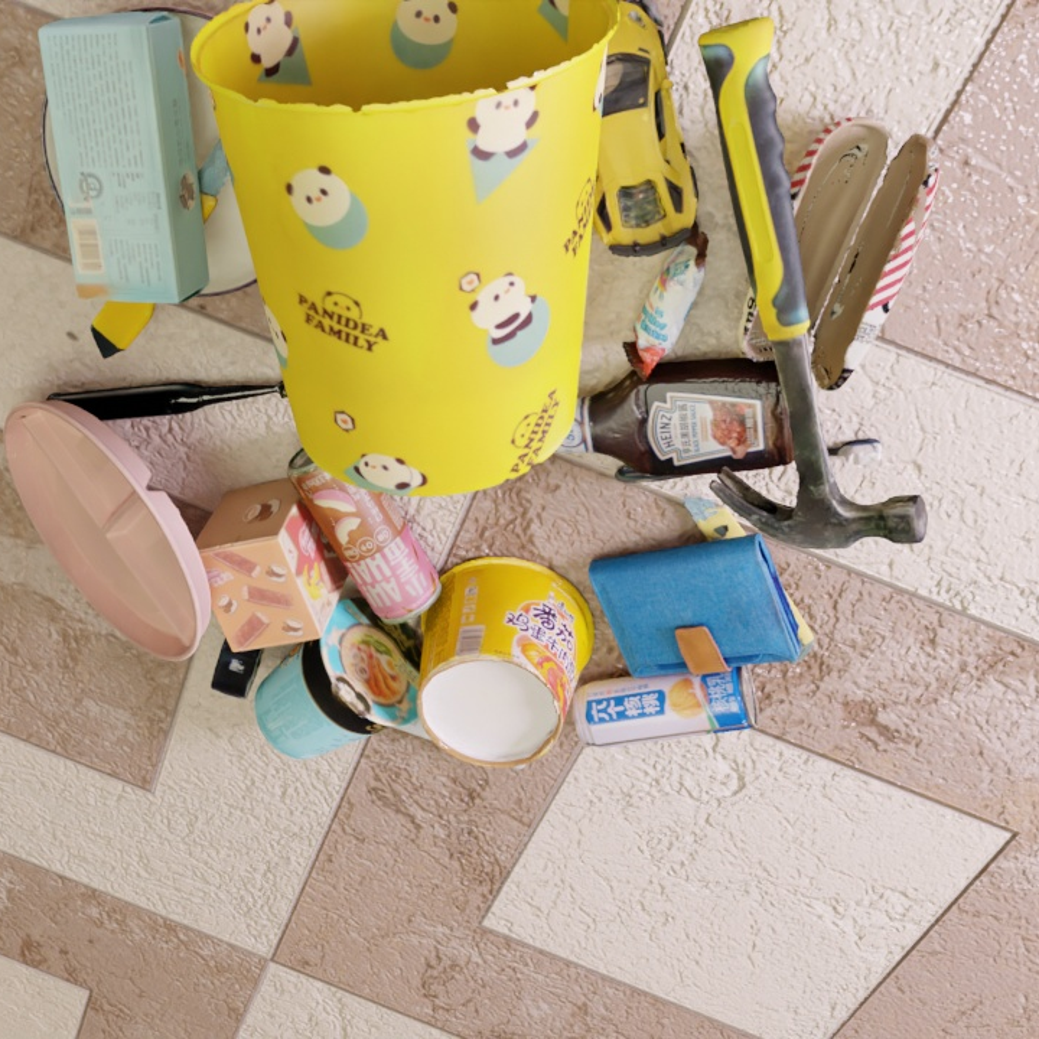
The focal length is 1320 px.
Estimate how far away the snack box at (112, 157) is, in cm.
83.5
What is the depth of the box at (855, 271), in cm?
80.6
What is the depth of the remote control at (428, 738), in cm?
110.3
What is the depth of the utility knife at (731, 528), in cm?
97.3
